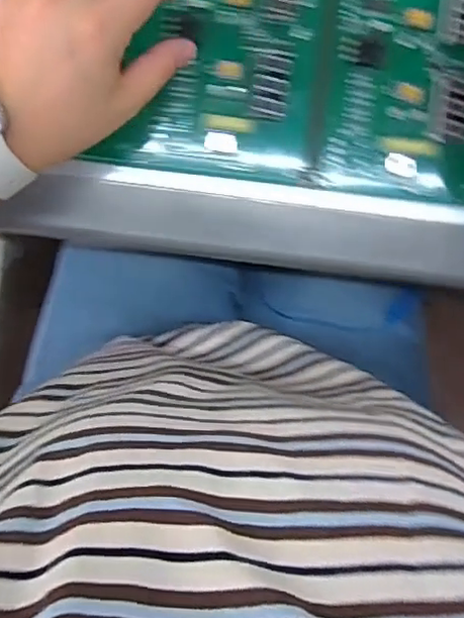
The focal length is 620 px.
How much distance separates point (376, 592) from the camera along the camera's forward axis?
24.9 centimetres

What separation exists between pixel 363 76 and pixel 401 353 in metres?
0.282

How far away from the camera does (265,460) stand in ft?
0.941

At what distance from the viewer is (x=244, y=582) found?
243 millimetres

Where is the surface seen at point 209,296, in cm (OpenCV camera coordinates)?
(-2.3, -1.6, 58.9)

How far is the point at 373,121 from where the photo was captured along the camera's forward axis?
37.4 centimetres

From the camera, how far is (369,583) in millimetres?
251

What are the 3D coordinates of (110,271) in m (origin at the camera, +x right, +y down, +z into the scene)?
(-0.113, -0.038, 0.566)

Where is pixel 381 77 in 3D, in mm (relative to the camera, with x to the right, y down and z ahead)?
(90, -143, 369)

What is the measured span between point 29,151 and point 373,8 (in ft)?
0.749

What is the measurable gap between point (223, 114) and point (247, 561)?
242mm

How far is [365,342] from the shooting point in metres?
0.580

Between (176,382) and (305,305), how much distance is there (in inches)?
10.08

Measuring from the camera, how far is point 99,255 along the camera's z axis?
0.561m

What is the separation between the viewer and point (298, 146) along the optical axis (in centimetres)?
37.3

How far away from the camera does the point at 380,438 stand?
0.313m

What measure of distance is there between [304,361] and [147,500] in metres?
0.171
